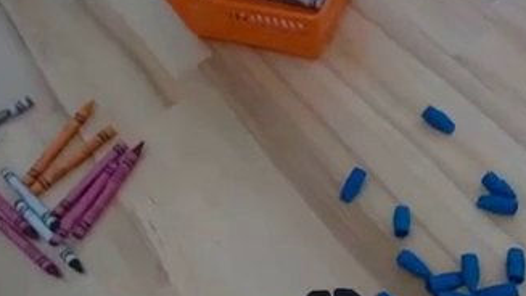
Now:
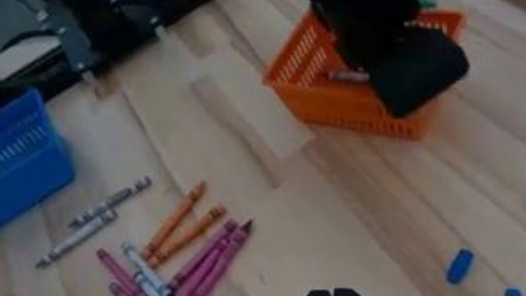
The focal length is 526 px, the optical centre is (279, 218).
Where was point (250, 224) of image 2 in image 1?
[141, 146]
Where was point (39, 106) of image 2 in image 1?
out of view
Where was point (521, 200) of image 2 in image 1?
[415, 118]
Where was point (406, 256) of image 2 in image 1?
[300, 176]
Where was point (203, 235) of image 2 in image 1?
[91, 159]
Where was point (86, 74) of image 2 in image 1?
out of view
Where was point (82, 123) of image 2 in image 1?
out of view
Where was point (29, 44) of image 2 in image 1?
out of view
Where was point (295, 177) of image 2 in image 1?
[189, 97]
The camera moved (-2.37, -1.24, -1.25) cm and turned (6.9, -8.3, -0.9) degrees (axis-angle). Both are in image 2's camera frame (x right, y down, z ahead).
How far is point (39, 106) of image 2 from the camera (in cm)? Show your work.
Match in image 1: out of view, so can't triangulate
Depth ≈ 58.4 cm
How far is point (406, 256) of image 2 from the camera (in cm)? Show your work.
Match in image 1: (300, 176)
Lens distortion: small
Without the rotation = (300, 176) rotated by (-6.9, 8.3, 0.9) degrees = (377, 240)
Parallax in x = 377 - 406 = -29 px
Pixels from centre = 377 - 279 = 98 px
Depth = (focal length × move right - pixels from centre × move ahead) / parallax = (526 × (-2.37) - 98 × (-1.25)) / (-29) = (-1246.62 - (-122.5)) / (-29) = -1124.12 / (-29) = 38.8 cm
